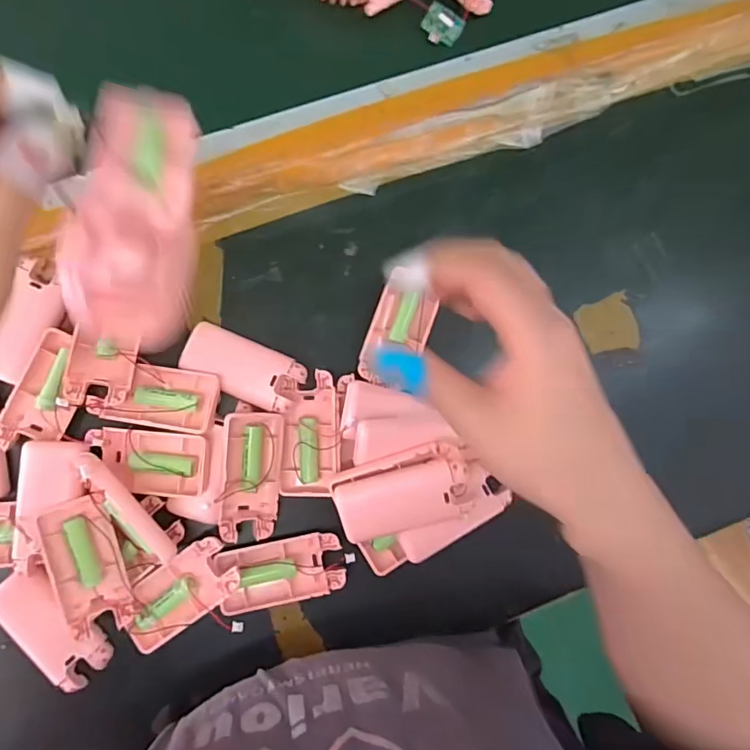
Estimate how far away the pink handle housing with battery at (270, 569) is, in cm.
37.7
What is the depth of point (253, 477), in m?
0.36
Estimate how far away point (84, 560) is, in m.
0.34
